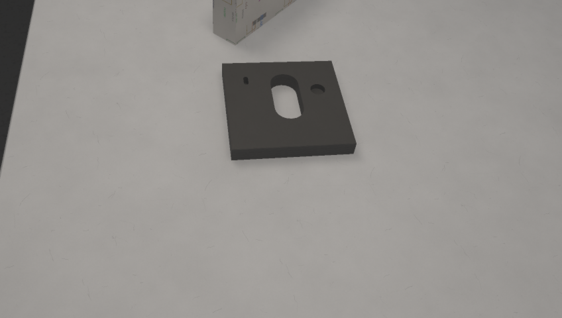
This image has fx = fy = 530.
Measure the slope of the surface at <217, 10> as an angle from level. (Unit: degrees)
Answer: 90
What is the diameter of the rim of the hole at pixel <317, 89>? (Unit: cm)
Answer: 1.6
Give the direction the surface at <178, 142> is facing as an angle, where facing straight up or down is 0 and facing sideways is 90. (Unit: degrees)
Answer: 0
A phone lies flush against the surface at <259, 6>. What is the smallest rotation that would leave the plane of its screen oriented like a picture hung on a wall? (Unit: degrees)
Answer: 0
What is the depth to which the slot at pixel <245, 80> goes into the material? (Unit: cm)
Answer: 0.9
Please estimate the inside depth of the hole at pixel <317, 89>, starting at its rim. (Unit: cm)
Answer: 0.6
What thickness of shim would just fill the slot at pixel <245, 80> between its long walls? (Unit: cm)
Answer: 0.5
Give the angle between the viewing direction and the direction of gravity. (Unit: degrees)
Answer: 40
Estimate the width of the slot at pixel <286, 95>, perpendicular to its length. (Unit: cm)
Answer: 3.0
